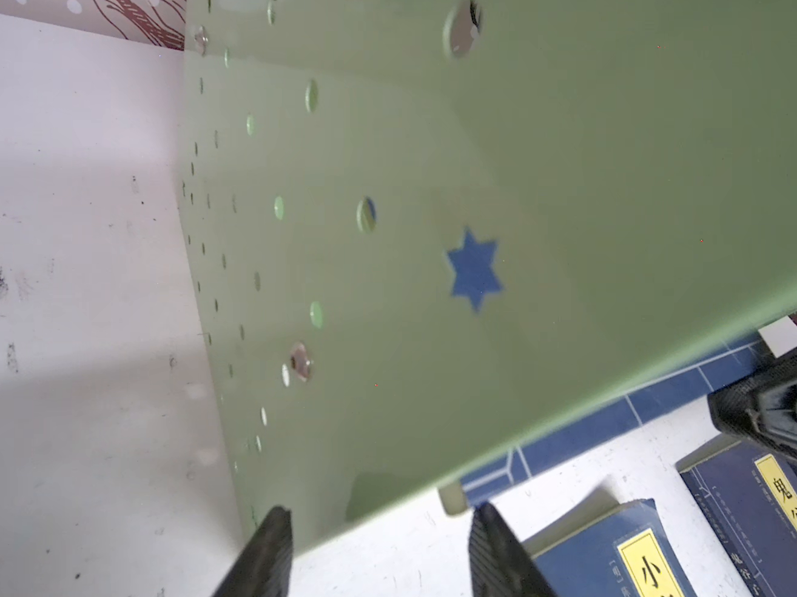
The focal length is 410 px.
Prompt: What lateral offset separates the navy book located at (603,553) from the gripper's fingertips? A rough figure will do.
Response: Right 13cm

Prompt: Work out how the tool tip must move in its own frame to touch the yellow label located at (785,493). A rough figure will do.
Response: Right 34cm, down 21cm, forward 17cm

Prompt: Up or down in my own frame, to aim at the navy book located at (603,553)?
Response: Down

